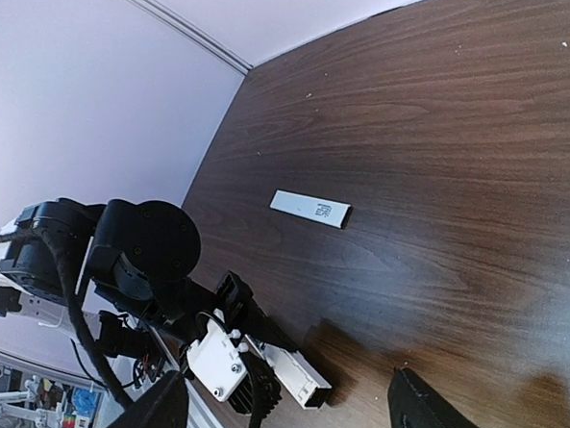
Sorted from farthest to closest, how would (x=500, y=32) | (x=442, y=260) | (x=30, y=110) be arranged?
(x=30, y=110), (x=500, y=32), (x=442, y=260)

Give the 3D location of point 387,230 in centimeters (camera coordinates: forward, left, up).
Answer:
(31.9, -10.4, -1.6)

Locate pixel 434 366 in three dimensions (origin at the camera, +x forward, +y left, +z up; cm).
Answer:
(22.6, -12.2, -12.4)

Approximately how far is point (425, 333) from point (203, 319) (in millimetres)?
188

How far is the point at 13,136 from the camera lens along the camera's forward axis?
0.57 m

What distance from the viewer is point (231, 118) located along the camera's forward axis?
79.1cm

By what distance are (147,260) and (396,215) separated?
0.24m

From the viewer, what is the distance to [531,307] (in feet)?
0.61

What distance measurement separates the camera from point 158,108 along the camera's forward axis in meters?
0.78

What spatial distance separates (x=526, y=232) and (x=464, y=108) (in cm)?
15.4

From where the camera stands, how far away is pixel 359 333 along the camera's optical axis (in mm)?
293

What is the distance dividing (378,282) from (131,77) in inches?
30.29

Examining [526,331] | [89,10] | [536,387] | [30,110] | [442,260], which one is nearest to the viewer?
[536,387]

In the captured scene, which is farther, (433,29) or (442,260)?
(433,29)

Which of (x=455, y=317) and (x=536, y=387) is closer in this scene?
(x=536, y=387)

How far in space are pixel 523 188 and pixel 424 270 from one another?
4.54 inches

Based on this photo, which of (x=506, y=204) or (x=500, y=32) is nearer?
(x=506, y=204)

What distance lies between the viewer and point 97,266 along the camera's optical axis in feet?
0.65

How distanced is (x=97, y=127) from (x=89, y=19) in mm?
298

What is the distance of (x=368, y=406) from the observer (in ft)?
0.82

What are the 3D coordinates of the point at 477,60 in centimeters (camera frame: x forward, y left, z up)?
(30.5, -22.4, 17.9)

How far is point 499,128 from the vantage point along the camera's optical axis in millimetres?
260

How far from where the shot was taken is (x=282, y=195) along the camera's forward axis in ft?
1.58
